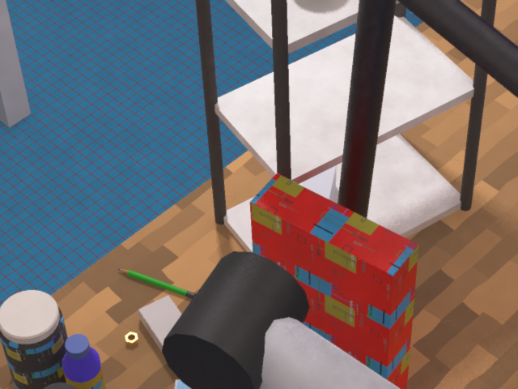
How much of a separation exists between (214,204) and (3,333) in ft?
1.294

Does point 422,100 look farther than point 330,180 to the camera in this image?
No

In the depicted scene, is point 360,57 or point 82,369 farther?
point 82,369

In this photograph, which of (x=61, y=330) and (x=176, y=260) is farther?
(x=176, y=260)

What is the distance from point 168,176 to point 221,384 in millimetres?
1942

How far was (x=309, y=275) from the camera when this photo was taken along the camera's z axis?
1.671 m

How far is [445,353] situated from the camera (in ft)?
6.080

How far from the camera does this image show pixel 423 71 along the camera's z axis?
1.865 m

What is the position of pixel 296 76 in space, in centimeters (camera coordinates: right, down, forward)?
(5.1, -16.0, 186.7)

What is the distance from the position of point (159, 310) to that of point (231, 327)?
558mm

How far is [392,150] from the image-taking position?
6.841 feet

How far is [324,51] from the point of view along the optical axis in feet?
6.228

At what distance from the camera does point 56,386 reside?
1683mm

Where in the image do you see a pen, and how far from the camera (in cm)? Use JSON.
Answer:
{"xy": [159, 283], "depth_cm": 193.9}

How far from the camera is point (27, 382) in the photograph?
5.884ft

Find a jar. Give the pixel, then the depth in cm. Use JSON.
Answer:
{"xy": [33, 339], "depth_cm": 172.7}

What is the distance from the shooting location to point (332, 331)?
1722mm

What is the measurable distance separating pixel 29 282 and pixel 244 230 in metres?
1.221

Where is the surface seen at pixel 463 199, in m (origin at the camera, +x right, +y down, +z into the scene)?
(0.297, 0.008, 2.003)
